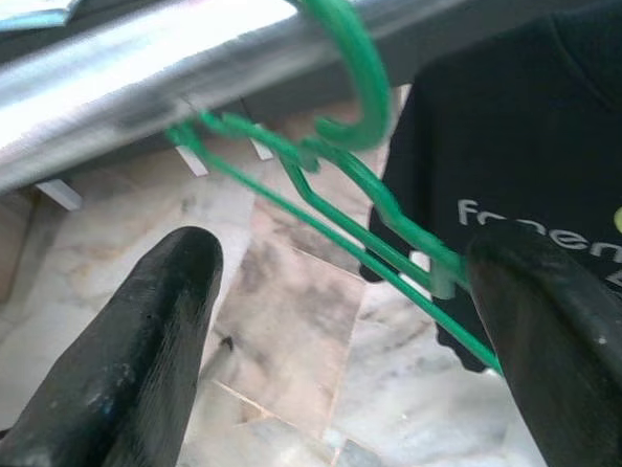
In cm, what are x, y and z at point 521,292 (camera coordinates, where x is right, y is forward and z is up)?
(3.8, 7.5, -1.1)

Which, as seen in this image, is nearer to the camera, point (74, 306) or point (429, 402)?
point (429, 402)

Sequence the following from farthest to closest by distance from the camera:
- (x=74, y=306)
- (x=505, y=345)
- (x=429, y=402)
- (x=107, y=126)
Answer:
1. (x=74, y=306)
2. (x=429, y=402)
3. (x=107, y=126)
4. (x=505, y=345)

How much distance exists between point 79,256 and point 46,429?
1.199 meters

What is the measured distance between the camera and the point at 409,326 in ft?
2.786

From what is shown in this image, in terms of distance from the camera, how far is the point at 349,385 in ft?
2.668

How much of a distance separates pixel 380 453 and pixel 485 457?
177 mm

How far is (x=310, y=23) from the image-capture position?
0.098m

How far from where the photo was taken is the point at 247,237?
1.042 metres

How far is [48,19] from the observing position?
677 mm

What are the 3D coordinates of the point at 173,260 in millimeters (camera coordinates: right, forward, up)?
(-26, 78, -5)

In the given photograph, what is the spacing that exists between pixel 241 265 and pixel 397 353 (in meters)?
0.413

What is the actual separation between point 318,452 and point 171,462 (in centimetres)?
78.4

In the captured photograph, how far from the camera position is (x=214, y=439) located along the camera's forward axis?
808 millimetres

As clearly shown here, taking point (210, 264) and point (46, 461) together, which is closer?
point (46, 461)

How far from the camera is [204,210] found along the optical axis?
3.659 feet

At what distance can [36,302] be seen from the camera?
1062 millimetres
